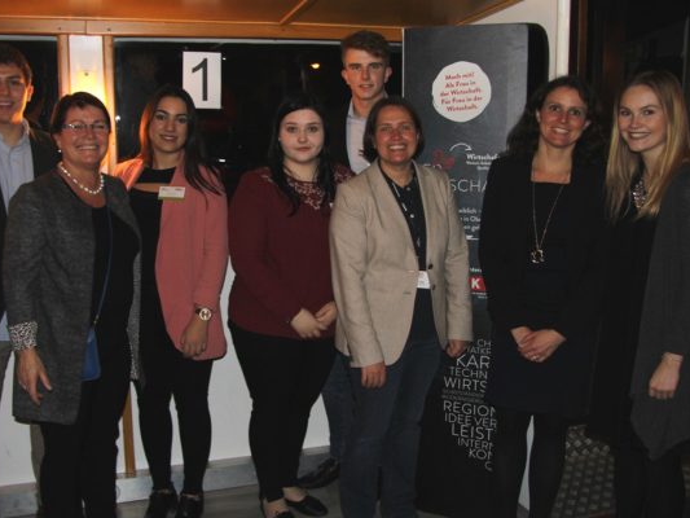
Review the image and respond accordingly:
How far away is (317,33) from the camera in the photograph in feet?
10.6

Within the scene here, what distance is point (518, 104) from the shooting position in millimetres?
2555

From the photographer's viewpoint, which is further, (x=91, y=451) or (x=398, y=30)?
(x=398, y=30)

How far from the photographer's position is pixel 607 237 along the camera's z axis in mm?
2151

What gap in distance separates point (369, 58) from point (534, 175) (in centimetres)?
85

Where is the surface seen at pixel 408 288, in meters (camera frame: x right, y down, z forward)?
(0.22, 0.10, 2.28)

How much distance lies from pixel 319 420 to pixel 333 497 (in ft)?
1.46

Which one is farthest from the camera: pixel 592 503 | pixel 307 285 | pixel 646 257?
pixel 592 503

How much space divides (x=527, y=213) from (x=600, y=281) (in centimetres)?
32

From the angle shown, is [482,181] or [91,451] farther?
[482,181]

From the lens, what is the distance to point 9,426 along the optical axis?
2955 mm

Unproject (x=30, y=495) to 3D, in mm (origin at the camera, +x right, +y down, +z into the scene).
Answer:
(-1387, 1042, 2910)

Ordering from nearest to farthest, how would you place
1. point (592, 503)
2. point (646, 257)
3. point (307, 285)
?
point (646, 257) < point (307, 285) < point (592, 503)

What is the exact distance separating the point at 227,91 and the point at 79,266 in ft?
4.83

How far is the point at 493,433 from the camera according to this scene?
8.82ft

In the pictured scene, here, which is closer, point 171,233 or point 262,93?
point 171,233

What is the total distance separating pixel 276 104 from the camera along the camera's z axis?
330 centimetres

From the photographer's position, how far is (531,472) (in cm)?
231

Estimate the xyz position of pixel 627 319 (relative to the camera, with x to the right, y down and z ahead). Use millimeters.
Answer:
(886, 189, 2099)

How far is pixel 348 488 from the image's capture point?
7.86 ft

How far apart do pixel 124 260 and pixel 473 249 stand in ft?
4.42

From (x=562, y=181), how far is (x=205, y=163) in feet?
4.31

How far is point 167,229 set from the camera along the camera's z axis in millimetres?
2473
